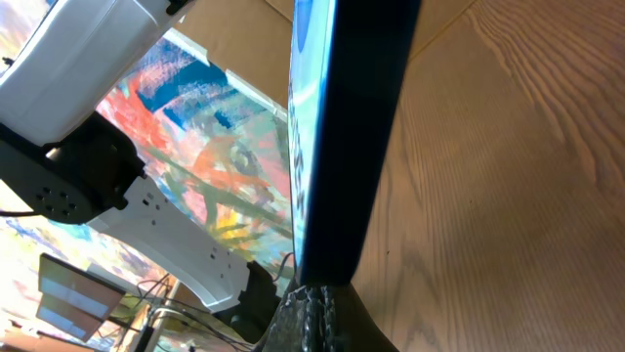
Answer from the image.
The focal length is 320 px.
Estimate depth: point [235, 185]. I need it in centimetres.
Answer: 114.6cm
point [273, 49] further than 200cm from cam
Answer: No
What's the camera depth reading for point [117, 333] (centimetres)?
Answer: 200.5cm
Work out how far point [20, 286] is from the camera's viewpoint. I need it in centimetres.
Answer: 169.2cm
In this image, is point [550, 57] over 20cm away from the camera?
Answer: Yes
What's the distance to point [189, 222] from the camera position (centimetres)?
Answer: 39.5cm
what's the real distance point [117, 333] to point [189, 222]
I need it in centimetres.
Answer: 216.0cm
